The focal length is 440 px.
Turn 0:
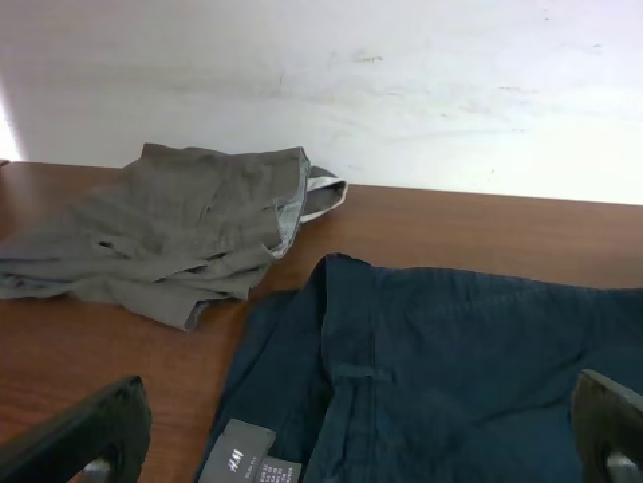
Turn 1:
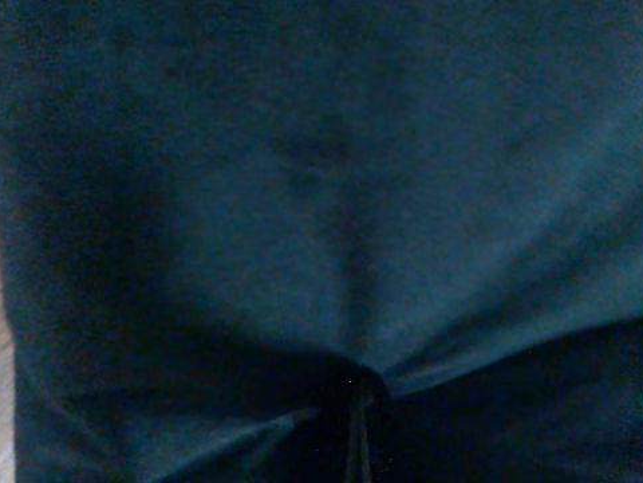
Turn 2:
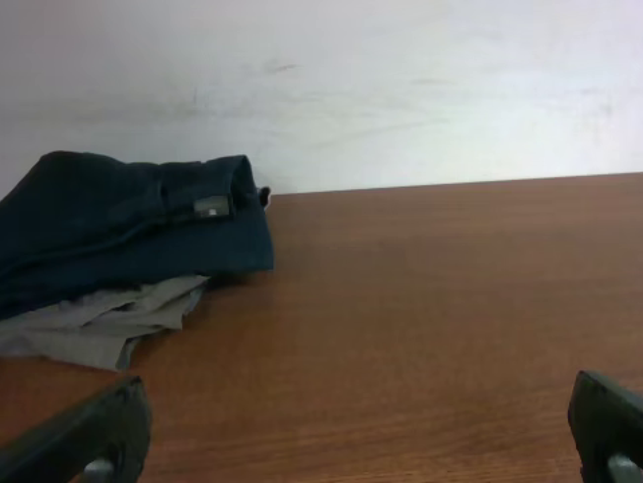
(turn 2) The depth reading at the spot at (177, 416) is 0.312 m.
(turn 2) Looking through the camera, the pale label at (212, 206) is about 0.399 m away.
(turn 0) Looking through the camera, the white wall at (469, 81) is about 0.540 m away.
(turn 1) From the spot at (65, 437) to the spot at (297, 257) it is 0.062 m.
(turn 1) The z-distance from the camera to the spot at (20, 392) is 0.093 m.
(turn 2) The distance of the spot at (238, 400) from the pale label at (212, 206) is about 0.170 m.
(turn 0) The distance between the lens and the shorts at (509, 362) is 0.318 m.
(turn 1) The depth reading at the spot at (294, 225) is 0.101 m.
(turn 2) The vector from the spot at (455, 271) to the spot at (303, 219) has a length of 0.213 m.
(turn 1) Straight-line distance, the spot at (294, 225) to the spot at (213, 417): 0.048 m.
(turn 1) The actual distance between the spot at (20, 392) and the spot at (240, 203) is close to 0.058 m.
